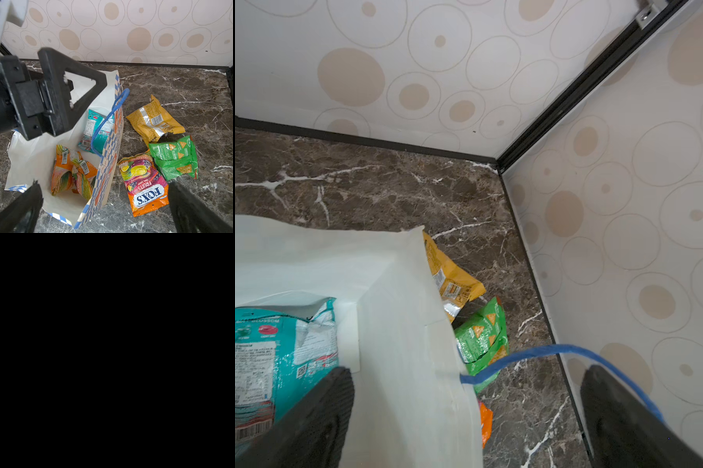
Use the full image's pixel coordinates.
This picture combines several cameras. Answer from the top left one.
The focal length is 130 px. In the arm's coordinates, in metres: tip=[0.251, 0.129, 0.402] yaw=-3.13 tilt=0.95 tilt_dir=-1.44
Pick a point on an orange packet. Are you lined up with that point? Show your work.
Orange packet: pixel (143, 183)
Where the gripper would land if it went straight down: (124, 186)
Error right in the picture ~ 0.062 m
Error up in the picture ~ 0.007 m
Picture right, in the arm's axes = (cos(yaw), sin(yaw)) = (cos(-3.13), sin(-3.13)) = (-1.000, -0.012)
Picture up, in the arm's axes = (-sin(yaw), cos(yaw)) = (0.012, -1.000)
Move = error right * picture right + error up * picture up = 0.062 * (-1.000, -0.012) + 0.007 * (0.012, -1.000) = (-0.062, -0.008) m
New position = tip + move = (0.251, 0.129) + (-0.062, -0.008) = (0.189, 0.121) m
Length of the move = sqrt((-0.062)**2 + (-0.008)**2) = 0.063 m
Lined up (within 0.02 m)? 0.063 >= 0.02, so no
